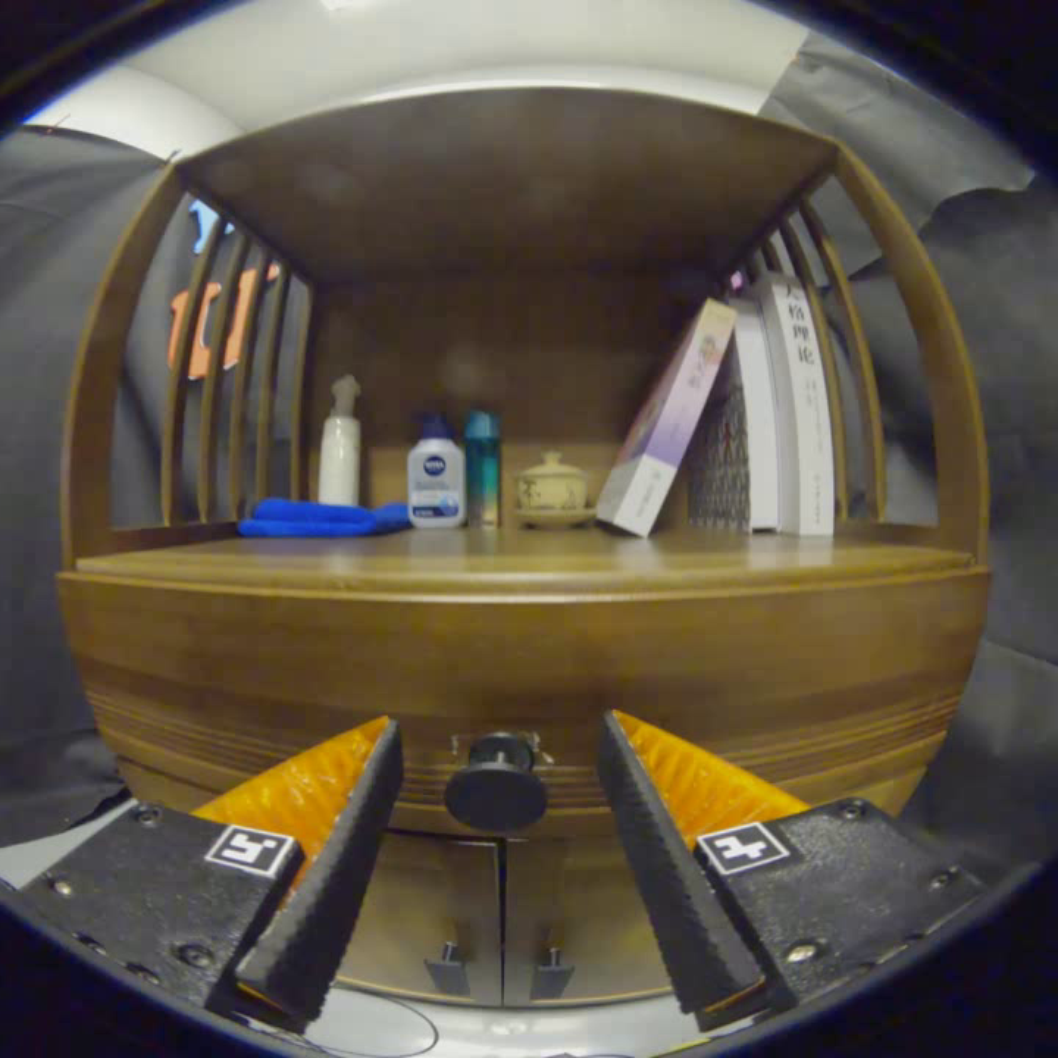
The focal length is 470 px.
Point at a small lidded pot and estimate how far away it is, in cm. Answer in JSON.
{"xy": [553, 490], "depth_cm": 44.7}
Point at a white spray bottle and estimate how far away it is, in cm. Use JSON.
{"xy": [341, 459], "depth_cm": 49.2}
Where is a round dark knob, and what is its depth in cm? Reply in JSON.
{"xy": [498, 785], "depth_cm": 14.2}
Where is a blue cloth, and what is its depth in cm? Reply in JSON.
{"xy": [318, 517], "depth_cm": 40.0}
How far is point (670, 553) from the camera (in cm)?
26.2
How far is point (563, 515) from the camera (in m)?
0.447
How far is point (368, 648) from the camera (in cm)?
18.6
